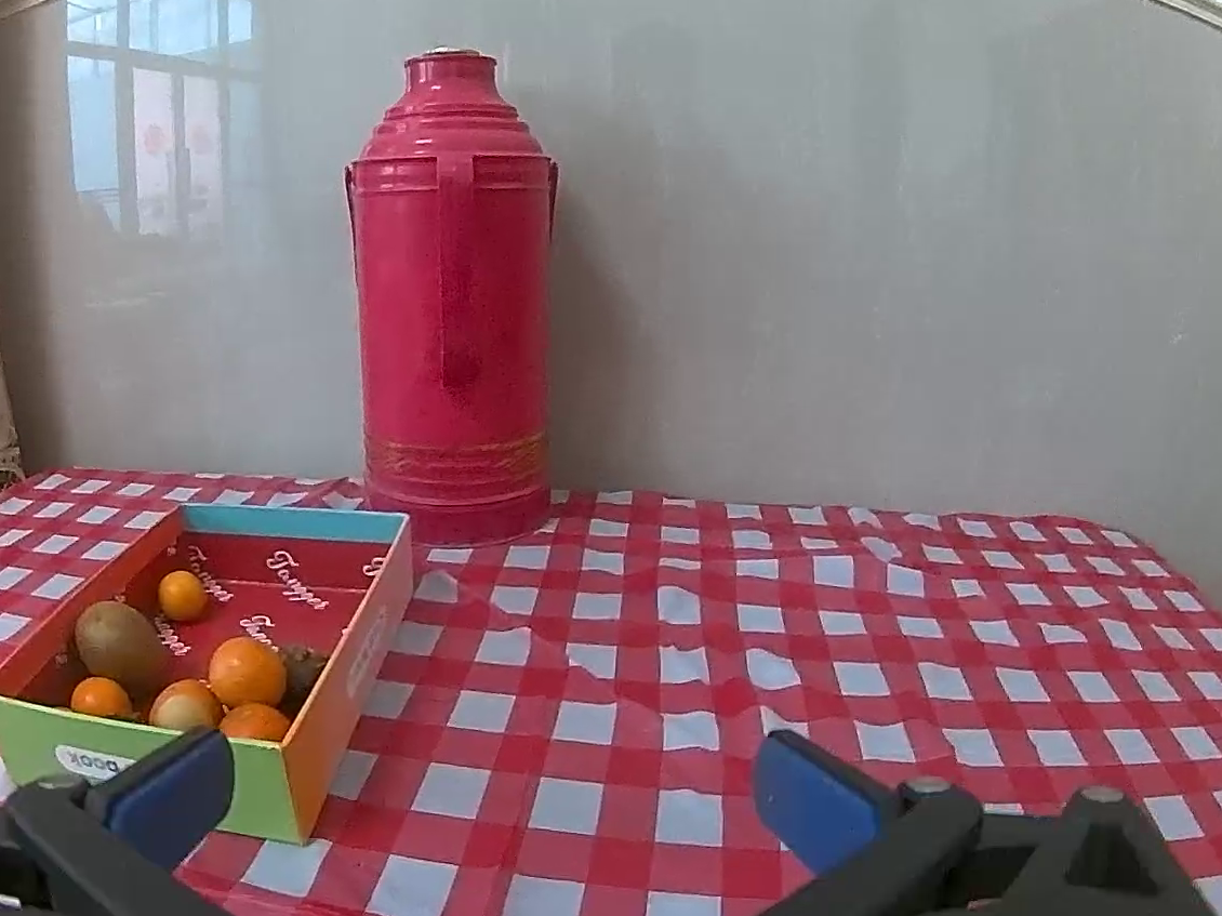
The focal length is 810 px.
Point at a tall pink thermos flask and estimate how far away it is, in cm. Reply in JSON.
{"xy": [455, 289], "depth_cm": 51.0}
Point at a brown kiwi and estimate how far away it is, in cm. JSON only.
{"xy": [120, 642], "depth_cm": 39.2}
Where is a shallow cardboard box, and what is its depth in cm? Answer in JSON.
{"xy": [323, 743], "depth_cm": 35.2}
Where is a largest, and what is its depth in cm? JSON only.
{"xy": [248, 673], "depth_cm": 37.4}
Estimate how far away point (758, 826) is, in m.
0.336
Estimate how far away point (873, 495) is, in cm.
67.9
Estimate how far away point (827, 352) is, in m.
0.640
